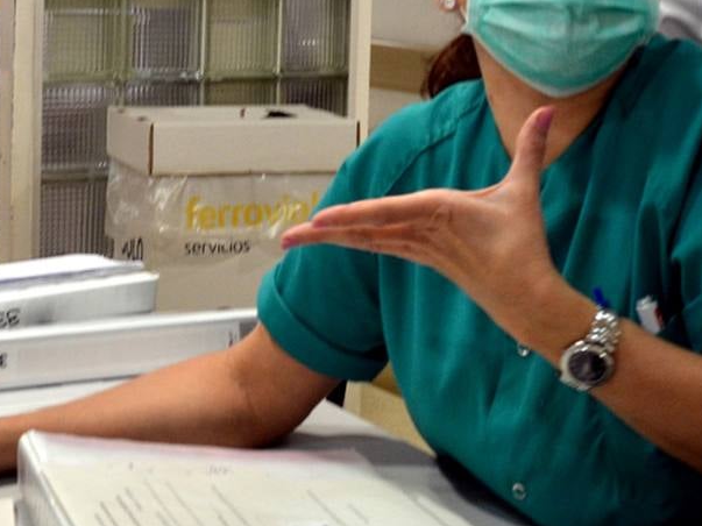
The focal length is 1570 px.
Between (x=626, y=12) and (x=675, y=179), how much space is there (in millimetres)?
185

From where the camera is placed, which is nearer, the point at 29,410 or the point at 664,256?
the point at 664,256

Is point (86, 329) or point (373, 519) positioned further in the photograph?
point (86, 329)

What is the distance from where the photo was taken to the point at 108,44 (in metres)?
3.69

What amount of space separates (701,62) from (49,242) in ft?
8.34

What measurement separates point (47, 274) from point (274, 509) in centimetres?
84

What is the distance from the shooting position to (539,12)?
135cm

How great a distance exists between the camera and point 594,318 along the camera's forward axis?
1187 mm

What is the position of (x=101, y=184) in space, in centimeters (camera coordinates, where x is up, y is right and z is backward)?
(19, -60, -372)

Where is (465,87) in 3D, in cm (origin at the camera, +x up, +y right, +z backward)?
(17, 11, -150)

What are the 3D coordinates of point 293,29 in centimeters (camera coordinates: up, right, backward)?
(60, -14, -399)

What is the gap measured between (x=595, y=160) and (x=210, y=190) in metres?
2.18

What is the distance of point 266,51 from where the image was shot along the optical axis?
156 inches

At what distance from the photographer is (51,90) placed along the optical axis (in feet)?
11.8

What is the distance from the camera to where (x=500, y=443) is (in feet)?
4.41

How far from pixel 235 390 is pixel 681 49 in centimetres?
52

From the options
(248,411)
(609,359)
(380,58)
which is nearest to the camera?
(609,359)

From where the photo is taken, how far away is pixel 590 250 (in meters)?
1.31

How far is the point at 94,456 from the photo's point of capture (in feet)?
4.41

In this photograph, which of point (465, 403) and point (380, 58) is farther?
point (380, 58)

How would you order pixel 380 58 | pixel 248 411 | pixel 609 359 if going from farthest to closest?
pixel 380 58 > pixel 248 411 > pixel 609 359

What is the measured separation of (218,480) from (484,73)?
0.45 m

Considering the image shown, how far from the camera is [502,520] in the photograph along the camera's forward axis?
1.35m
